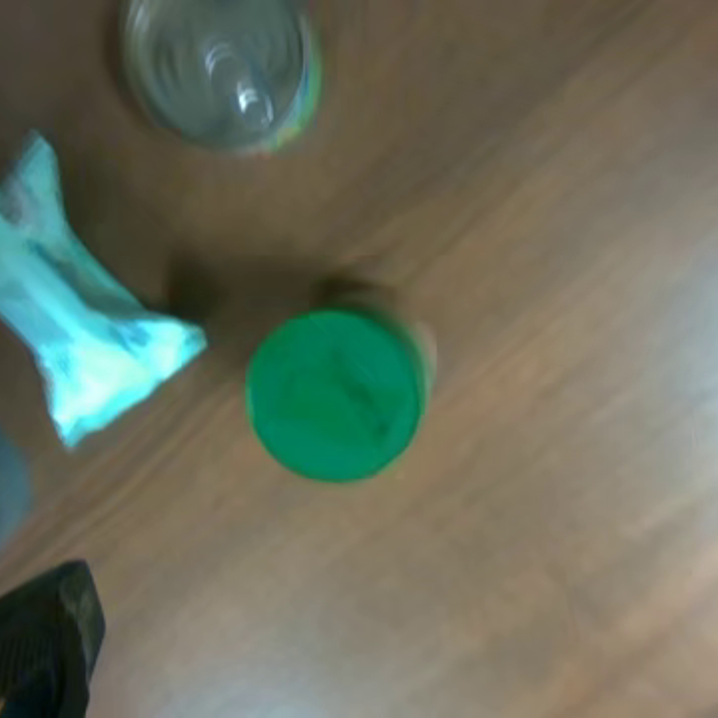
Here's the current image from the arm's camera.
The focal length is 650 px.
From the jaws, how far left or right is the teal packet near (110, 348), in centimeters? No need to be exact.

left: 14

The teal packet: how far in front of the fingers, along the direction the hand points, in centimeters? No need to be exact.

19

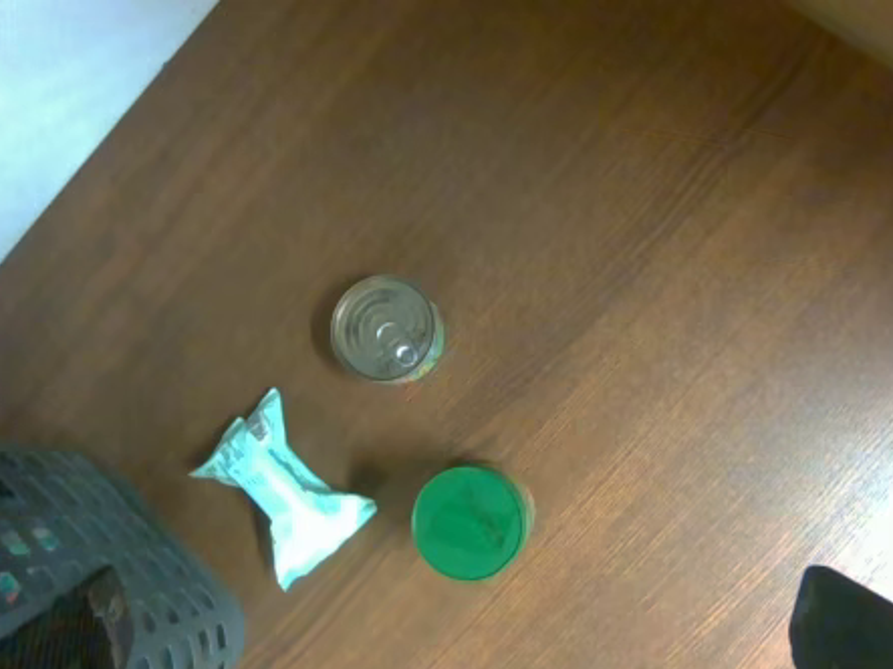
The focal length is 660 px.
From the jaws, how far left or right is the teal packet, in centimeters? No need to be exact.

left: 10

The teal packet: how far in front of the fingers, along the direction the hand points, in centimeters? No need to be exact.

29

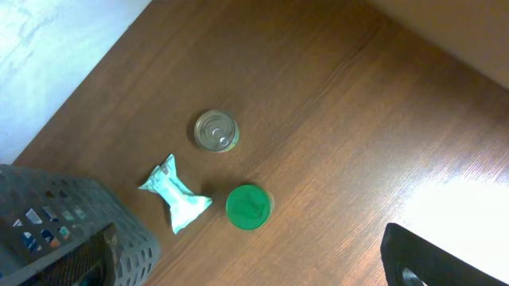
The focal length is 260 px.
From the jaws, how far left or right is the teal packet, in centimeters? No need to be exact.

left: 11

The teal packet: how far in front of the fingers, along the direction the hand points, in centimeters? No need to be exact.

29

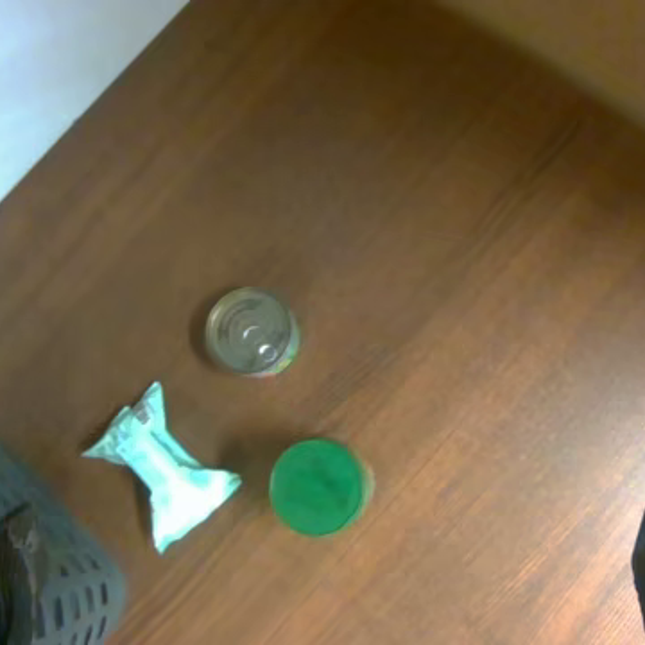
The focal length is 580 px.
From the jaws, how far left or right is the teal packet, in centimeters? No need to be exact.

left: 12

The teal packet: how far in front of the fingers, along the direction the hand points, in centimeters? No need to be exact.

29

